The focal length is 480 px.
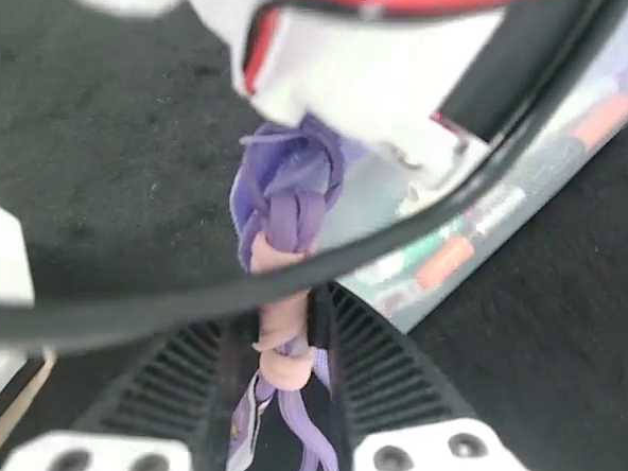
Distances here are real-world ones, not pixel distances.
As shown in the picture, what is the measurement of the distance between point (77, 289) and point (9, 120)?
0.091 meters

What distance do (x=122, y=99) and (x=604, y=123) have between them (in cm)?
24.9

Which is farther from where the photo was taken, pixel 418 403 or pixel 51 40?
pixel 51 40

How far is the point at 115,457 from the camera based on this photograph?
7.6 centimetres

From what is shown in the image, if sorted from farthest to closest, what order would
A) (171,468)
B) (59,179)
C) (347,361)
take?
1. (59,179)
2. (347,361)
3. (171,468)

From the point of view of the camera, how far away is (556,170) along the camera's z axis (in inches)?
9.68

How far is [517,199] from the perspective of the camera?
9.35 inches

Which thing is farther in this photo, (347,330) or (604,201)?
(604,201)

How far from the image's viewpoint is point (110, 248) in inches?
8.48

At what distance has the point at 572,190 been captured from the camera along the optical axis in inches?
9.70

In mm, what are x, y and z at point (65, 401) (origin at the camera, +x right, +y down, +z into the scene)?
(-99, 66, 195)

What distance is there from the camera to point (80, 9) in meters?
0.251

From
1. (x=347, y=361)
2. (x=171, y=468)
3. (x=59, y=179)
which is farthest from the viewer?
(x=59, y=179)

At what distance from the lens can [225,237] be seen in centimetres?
22.2

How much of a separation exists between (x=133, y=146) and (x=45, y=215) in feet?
0.163

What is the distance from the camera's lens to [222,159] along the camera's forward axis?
233mm

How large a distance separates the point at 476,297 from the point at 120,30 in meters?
0.224

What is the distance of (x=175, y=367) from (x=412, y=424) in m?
0.047

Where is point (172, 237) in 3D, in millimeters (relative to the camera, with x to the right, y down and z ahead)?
(-64, 1, 219)

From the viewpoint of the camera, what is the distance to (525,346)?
0.220m

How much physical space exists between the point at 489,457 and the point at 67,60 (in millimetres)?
255

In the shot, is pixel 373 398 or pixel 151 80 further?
pixel 151 80

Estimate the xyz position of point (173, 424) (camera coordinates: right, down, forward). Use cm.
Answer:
(-2.4, 3.3, 8.5)
